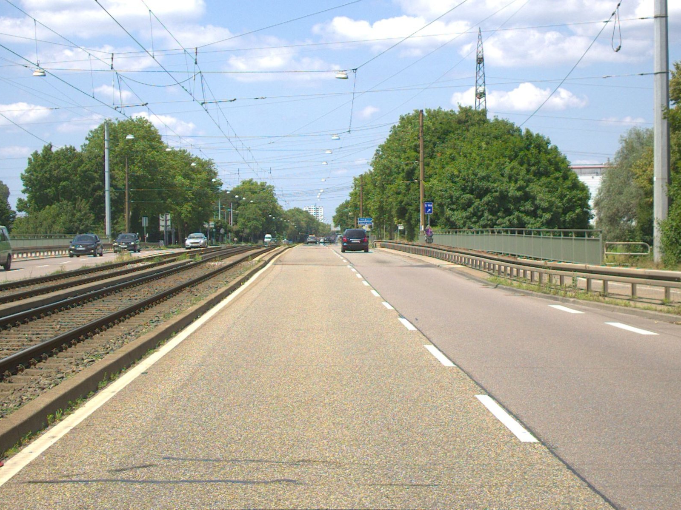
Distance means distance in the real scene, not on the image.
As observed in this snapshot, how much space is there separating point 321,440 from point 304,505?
245 centimetres

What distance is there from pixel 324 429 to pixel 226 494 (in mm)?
2726

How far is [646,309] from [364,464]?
19506 millimetres

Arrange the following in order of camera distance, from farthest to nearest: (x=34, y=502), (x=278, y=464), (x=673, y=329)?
(x=673, y=329), (x=278, y=464), (x=34, y=502)

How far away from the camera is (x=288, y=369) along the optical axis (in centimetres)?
1550

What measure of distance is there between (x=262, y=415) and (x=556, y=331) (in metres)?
10.9

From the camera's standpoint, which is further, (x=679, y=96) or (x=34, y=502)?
(x=679, y=96)

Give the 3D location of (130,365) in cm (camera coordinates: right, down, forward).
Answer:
(-219, 115, 1519)

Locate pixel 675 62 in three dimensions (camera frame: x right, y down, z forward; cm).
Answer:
(974, -557, 4259)

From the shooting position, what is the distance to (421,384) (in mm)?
14150

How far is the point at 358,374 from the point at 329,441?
4.96m

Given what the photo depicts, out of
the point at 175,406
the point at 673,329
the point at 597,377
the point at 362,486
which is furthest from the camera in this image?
the point at 673,329

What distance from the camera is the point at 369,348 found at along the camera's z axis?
18477mm

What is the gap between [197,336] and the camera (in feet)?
65.5

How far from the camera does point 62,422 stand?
1098 cm

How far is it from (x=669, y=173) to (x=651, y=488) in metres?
35.2

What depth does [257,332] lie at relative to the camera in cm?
2093

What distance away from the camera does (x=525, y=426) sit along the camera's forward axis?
11.2 metres

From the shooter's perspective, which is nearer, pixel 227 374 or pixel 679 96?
pixel 227 374

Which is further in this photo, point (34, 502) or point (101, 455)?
point (101, 455)

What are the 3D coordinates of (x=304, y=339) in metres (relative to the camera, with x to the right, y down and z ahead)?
(-0.49, 1.13, 19.56)

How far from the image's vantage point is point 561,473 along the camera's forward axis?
908 centimetres

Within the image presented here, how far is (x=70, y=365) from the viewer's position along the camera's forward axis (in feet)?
50.1
